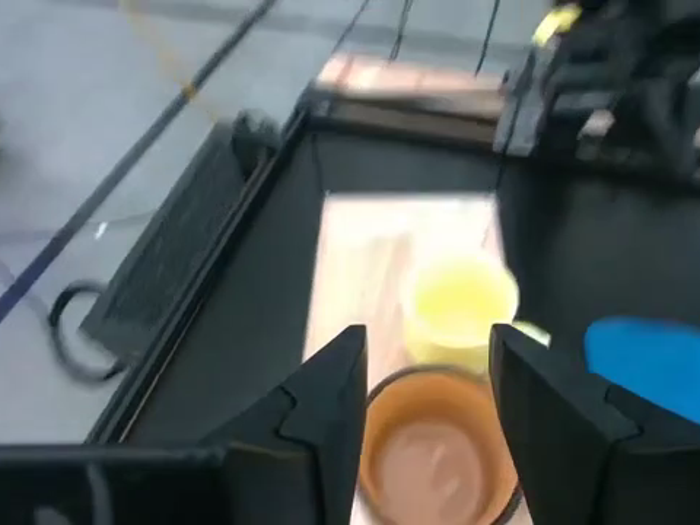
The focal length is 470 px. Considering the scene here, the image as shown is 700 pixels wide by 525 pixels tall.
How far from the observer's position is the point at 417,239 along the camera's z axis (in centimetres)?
54.3

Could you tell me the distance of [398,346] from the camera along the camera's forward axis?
0.467 metres

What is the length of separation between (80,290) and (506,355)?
1713mm

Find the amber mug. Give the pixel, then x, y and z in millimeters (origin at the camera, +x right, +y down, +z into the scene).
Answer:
(436, 455), at (58, 128, 308)

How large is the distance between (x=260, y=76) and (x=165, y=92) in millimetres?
411

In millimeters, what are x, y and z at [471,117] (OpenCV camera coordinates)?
(169, -200, 642)

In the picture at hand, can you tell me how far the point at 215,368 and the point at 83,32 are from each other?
2.605 m

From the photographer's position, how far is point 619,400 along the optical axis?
6.6 cm

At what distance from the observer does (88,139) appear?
1.971 metres

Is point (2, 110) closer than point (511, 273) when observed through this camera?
No

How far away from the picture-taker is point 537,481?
3.08 inches

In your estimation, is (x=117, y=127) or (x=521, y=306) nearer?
(x=521, y=306)

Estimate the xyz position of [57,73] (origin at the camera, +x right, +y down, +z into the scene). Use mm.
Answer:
(-1328, -862, 2256)

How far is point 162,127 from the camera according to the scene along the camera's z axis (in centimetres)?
198.3

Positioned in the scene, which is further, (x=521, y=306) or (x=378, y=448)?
(x=521, y=306)

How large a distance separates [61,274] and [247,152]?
126.1cm

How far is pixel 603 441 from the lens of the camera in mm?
58

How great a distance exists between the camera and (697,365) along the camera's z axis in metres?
0.424
